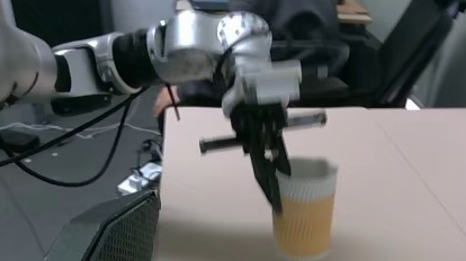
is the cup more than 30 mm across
yep
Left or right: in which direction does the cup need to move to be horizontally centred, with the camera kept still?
left
